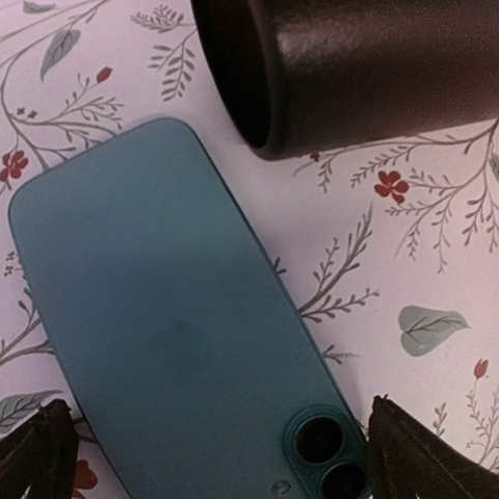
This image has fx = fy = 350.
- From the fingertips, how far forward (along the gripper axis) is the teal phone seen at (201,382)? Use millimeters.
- 8 millimeters.
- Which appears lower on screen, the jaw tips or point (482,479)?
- Point (482,479).
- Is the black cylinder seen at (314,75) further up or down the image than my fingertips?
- Up.
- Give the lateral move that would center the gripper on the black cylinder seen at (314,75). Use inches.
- Right: 0.8 inches.
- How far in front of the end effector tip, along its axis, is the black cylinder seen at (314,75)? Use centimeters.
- 1.8 centimeters.
